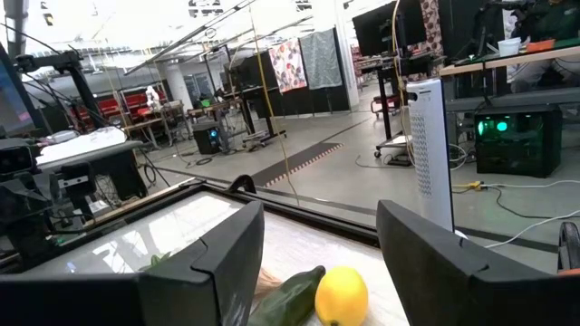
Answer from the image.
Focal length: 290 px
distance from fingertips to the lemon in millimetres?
194 millimetres
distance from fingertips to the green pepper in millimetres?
231 millimetres
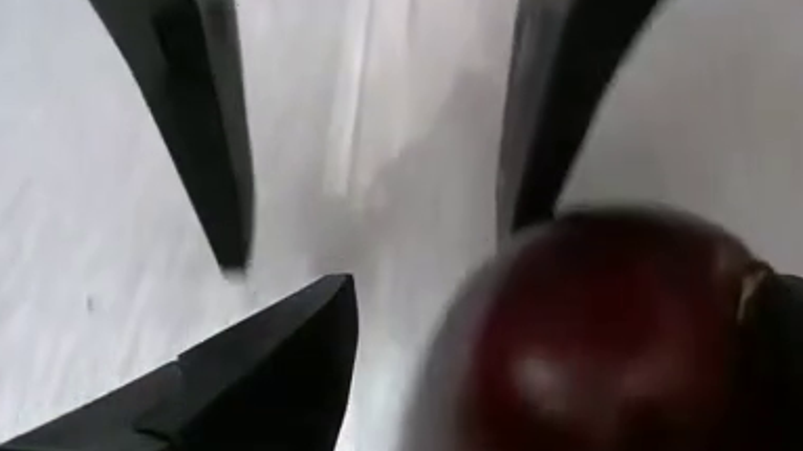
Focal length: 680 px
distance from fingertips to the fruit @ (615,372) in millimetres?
19 millimetres
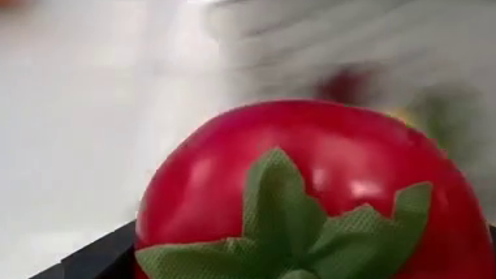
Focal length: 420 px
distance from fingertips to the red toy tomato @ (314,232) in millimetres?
46 millimetres
